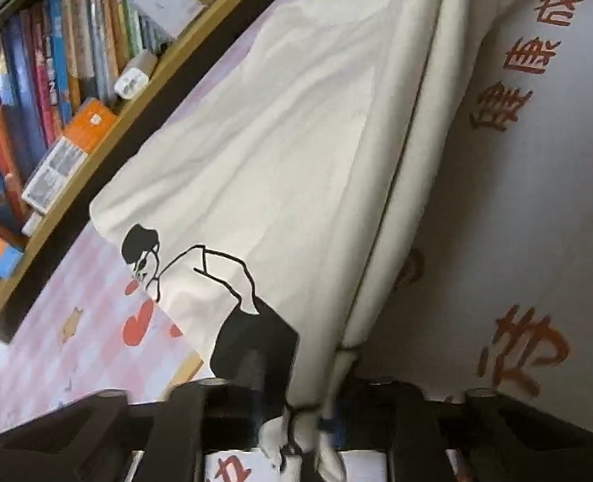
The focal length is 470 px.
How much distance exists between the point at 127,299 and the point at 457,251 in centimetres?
24.0

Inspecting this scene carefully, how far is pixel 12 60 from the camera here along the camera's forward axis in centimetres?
46.5

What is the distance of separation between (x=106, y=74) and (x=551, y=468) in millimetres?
597

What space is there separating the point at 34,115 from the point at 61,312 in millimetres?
265

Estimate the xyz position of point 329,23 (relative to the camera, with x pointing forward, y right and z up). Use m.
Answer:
(0.289, 0.022, 0.144)

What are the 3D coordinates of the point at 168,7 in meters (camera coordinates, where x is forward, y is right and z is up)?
(0.511, -0.156, 0.285)

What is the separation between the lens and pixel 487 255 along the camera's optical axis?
5.91 inches

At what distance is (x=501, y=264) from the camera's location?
14.5 cm

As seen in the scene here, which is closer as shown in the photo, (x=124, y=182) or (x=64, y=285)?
(x=124, y=182)

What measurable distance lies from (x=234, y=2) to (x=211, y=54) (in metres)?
0.069

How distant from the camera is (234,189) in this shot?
23.3cm

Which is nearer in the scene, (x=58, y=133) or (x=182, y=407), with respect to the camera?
(x=182, y=407)

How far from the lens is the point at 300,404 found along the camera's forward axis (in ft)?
0.373

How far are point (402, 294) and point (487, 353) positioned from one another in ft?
0.137

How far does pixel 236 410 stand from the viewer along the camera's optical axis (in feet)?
0.334

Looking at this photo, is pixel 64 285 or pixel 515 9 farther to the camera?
pixel 64 285

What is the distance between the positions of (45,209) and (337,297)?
0.488 metres

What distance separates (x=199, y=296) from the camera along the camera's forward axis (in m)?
0.218

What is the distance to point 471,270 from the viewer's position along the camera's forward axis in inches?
5.99

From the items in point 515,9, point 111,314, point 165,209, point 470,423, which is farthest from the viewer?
point 111,314

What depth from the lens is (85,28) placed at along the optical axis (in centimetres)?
50.1

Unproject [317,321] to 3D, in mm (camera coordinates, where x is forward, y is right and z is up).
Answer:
(116, 5, -20)

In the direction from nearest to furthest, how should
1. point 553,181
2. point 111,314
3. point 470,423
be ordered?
point 470,423
point 553,181
point 111,314
